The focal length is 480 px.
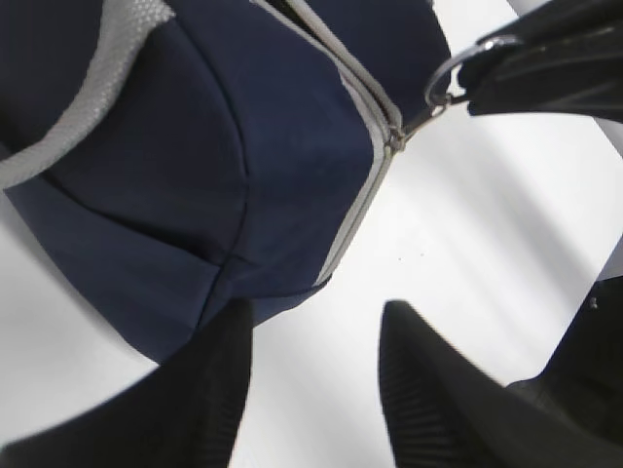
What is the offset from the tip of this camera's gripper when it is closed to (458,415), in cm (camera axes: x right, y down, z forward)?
(1.9, -0.3, -5.1)

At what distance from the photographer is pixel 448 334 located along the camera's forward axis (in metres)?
0.435

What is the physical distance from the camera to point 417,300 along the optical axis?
432 mm

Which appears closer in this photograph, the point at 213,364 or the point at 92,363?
the point at 213,364

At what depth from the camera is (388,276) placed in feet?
1.405

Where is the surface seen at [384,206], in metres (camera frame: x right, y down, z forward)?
(0.070, -0.012, 0.453)

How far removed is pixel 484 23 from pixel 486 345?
16.02 inches

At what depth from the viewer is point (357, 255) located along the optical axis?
0.420 metres

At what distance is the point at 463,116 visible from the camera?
0.548m

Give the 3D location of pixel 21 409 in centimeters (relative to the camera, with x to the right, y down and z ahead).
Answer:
(-16.8, 11.1, 28.0)

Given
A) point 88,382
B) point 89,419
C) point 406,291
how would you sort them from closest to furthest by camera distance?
point 89,419 → point 88,382 → point 406,291

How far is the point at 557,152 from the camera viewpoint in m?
0.602

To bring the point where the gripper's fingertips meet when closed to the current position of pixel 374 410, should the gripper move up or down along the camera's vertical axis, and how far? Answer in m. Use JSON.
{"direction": "down", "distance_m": 0.120}

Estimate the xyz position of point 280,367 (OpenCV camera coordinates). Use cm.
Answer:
(-2.3, 11.1, 35.8)

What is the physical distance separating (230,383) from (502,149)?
1.753ft

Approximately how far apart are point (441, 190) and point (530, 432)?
1.457ft

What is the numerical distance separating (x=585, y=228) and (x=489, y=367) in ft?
0.797

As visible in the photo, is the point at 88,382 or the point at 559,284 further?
the point at 559,284

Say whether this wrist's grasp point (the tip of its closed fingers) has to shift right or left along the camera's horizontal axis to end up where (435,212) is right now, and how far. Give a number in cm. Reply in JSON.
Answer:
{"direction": "right", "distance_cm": 12.2}

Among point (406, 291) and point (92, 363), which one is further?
point (406, 291)

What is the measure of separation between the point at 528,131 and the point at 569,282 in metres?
0.187

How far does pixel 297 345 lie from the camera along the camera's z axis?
1.212ft

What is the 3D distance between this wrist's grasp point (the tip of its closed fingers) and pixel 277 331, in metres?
0.253

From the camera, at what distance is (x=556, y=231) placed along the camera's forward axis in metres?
0.550

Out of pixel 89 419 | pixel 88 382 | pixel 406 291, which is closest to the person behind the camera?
pixel 89 419

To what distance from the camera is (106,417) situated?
0.066 meters

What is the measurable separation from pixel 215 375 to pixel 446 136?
487 millimetres
